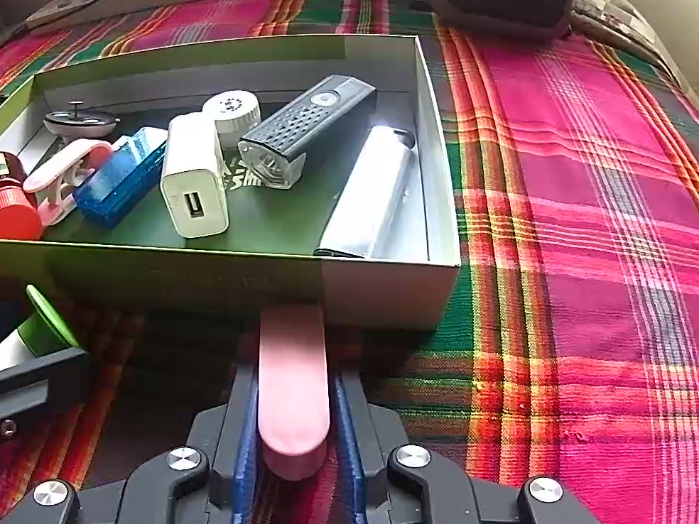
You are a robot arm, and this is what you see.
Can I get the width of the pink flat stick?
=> 1.7 cm
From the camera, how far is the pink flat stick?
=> 10.4 cm
